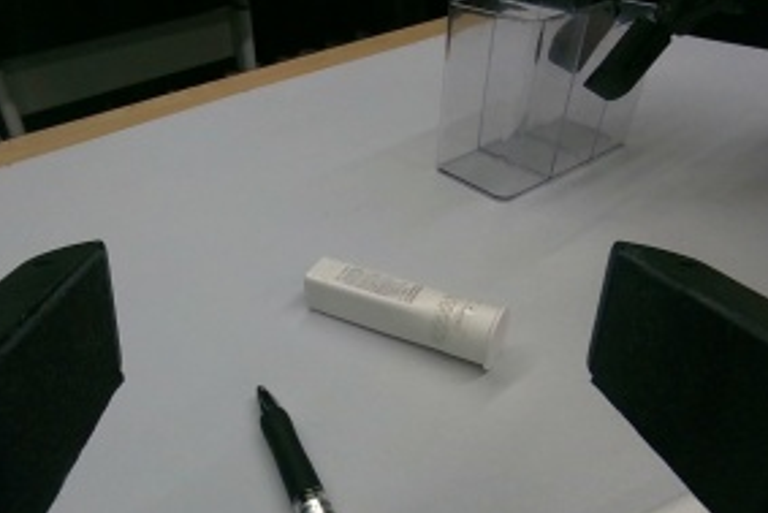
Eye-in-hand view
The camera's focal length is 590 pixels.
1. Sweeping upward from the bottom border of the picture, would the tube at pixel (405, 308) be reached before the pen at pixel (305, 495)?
no
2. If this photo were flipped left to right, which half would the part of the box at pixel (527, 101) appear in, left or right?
left
